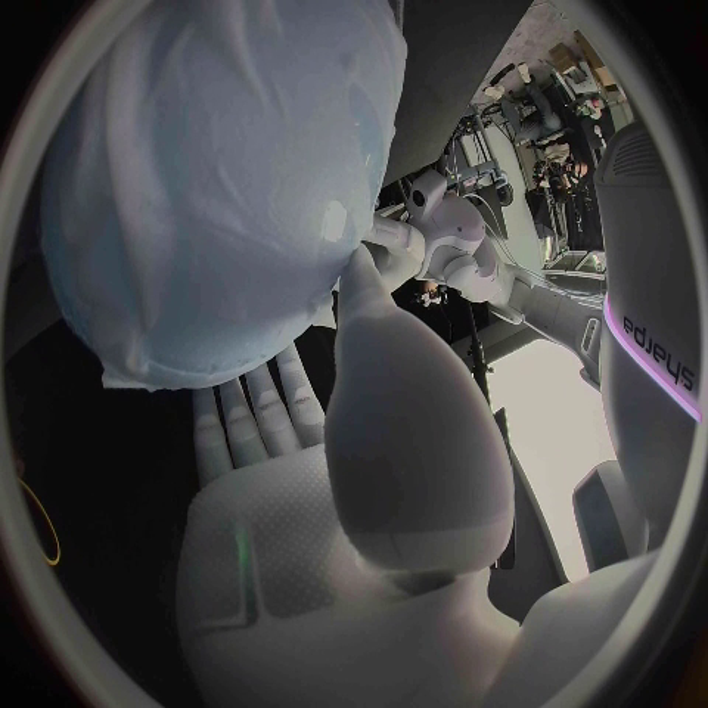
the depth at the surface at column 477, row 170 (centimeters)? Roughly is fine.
82
